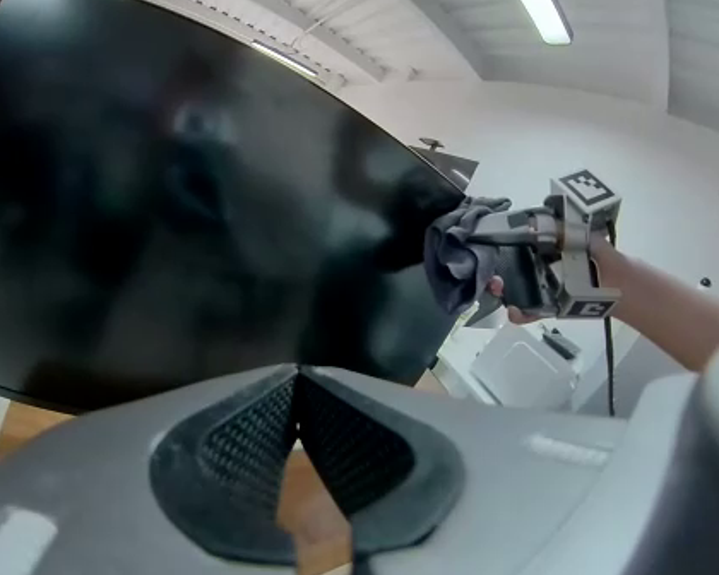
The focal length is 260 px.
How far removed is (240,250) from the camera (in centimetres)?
19.6

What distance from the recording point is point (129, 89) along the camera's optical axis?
3.62 inches

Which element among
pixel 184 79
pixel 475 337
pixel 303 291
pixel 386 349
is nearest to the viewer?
pixel 184 79

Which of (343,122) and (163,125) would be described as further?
(343,122)

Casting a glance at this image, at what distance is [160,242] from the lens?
0.497ft

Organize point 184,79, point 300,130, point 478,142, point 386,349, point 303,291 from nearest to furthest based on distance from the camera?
point 184,79
point 300,130
point 303,291
point 386,349
point 478,142

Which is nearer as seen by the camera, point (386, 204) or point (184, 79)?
point (184, 79)

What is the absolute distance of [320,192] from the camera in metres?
0.219

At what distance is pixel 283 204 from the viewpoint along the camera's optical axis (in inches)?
7.93

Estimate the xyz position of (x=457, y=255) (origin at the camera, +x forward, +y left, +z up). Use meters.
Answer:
(0.286, -0.108, 0.032)

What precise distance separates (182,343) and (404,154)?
289 millimetres

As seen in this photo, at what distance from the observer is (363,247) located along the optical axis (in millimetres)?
271

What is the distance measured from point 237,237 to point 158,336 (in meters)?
0.115

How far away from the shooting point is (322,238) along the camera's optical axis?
9.43 inches

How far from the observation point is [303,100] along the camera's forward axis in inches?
6.85

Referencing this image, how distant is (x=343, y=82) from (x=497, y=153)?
354.3 centimetres

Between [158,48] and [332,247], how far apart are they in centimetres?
22.1

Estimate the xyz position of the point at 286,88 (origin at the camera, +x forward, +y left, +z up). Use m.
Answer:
(0.161, 0.049, 0.156)

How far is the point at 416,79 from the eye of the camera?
2735 mm

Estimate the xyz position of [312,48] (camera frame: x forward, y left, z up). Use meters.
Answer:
(3.049, 0.519, 3.772)

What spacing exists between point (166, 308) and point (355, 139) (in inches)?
8.94

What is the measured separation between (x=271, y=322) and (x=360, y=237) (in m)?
0.124
